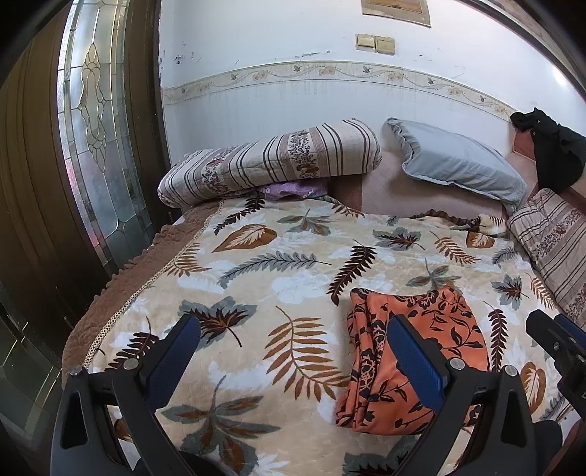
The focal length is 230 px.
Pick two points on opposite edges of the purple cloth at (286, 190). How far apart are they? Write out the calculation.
True size ≈ 22.2 cm
Edge pixels: (261, 192), (328, 187)
Size in the image = sqrt((328 - 261)^2 + (192 - 187)^2) = 67 px
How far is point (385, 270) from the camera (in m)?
0.488
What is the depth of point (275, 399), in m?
0.256
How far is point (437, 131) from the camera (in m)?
0.670
